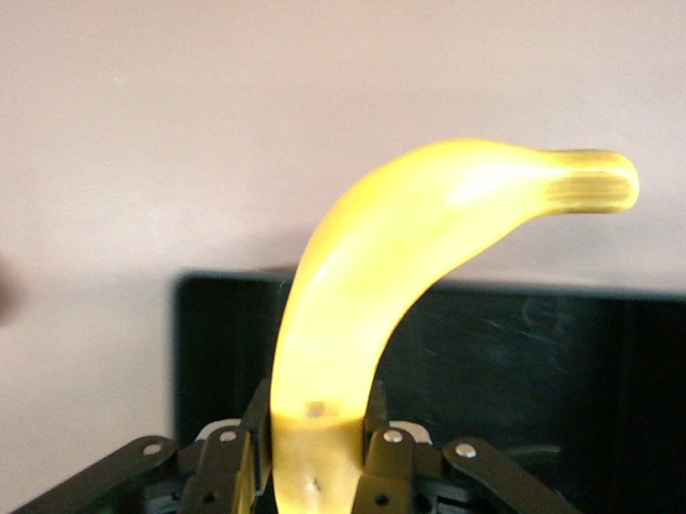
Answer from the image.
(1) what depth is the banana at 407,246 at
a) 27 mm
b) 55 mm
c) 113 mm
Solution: c) 113 mm
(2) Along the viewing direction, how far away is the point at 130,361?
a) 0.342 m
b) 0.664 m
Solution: a) 0.342 m
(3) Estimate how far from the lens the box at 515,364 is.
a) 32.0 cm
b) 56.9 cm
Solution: a) 32.0 cm
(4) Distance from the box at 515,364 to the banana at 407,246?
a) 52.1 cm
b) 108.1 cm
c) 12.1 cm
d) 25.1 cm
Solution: d) 25.1 cm
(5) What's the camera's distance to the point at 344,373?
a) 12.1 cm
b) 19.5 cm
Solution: a) 12.1 cm
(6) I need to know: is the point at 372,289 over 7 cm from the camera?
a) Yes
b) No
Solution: a) Yes
